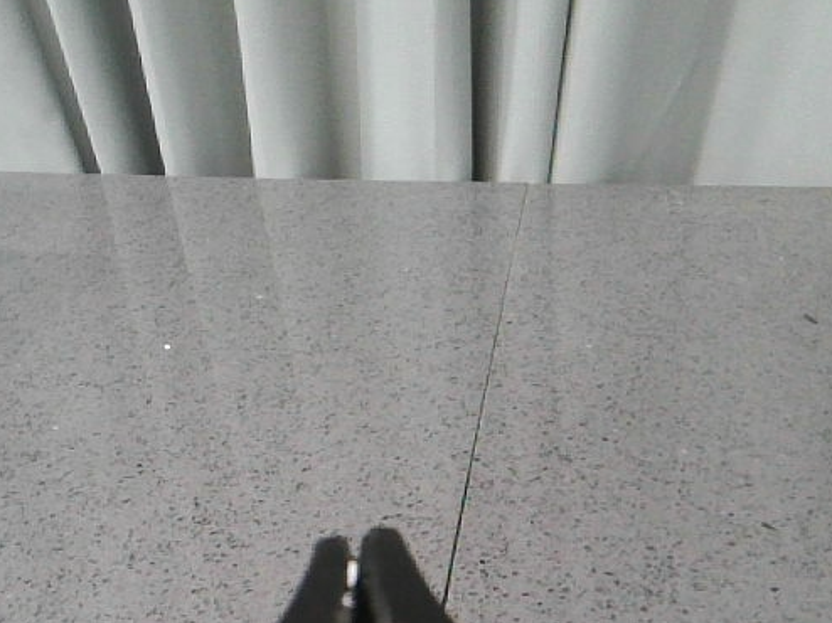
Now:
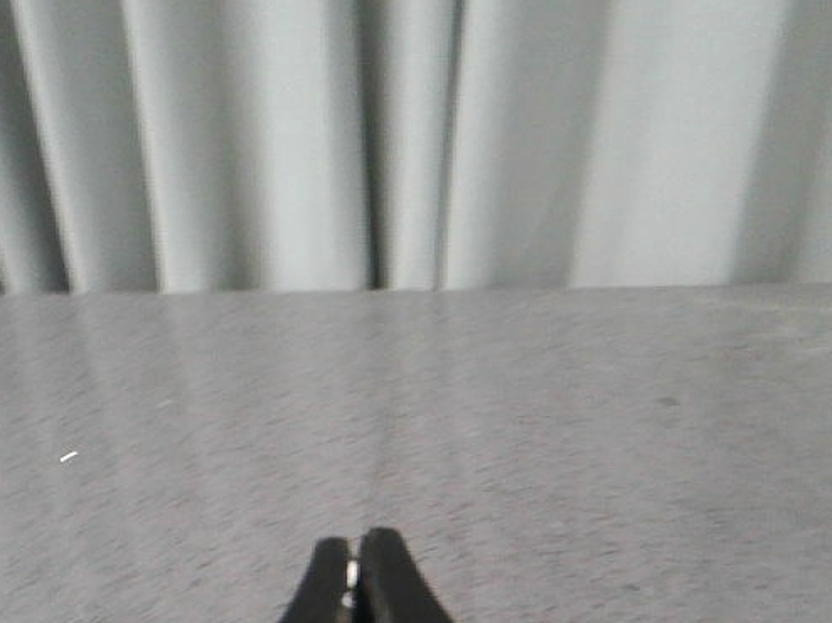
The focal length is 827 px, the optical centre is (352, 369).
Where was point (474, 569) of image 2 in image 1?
[592, 493]
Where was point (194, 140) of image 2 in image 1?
[294, 10]
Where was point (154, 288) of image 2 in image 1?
[246, 175]
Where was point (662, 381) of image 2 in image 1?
[803, 296]
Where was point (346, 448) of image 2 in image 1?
[451, 354]
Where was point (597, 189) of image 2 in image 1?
[739, 75]
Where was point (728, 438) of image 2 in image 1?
out of view
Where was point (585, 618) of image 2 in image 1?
[715, 553]
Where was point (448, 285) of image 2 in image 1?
[560, 179]
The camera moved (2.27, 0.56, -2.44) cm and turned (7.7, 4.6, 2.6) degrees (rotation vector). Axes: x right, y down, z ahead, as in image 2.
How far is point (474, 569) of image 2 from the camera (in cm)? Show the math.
Match in image 1: (592, 493)
Lens distortion: small
With the camera's turn undone = (592, 493) rotated by (-7.7, -4.6, -2.6) degrees = (535, 596)
Parallax in x = 535 − 474 = 61 px
Pixels from centre = 535 − 352 = 183 px
Depth = (focal length × move right − pixels from centre × move ahead) / parallax = (827 × 2.27 − 183 × (-2.44)) / 61 = (1877.29 − (-446.52)) / 61 = 2323.81 / 61 = 38.1 cm
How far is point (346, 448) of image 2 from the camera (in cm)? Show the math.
Match in image 1: (451, 354)
Lens distortion: small
With the camera's turn undone = (451, 354) rotated by (-7.7, -4.6, -2.6) degrees = (386, 462)
Parallax in x = 386 − 346 = 40 px
Pixels from centre = 386 − 352 = 34 px
Depth = (focal length × move right − pixels from centre × move ahead) / parallax = (827 × 2.27 − 34 × (-2.44)) / 40 = (1877.29 − (-82.96)) / 40 = 1960.25 / 40 = 49.0 cm
